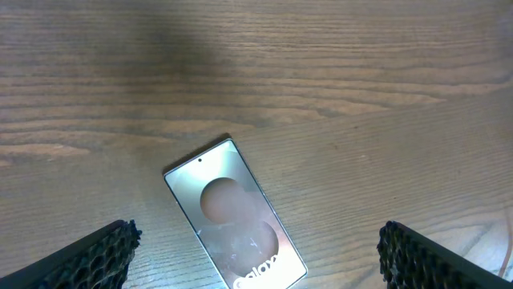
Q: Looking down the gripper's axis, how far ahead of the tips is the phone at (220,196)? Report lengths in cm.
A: 13.7 centimeters
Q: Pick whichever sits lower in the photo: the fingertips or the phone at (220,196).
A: the fingertips
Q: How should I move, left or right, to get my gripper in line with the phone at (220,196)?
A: left
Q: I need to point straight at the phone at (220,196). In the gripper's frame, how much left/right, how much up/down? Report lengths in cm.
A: 3.7 centimeters to the left, then 8.6 centimeters down
